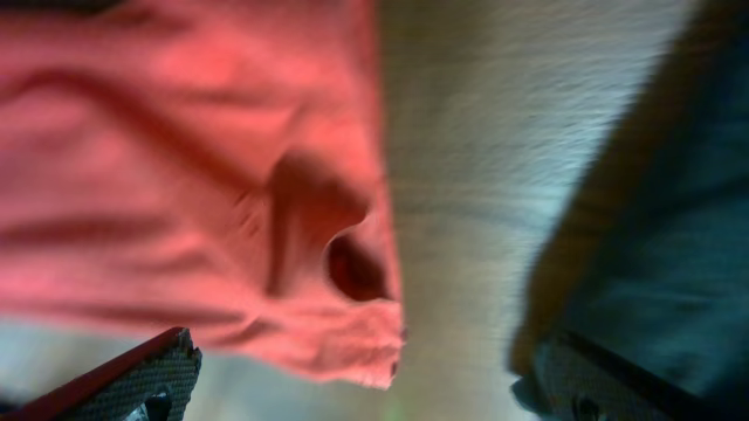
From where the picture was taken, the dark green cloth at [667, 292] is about 11.2 cm away.
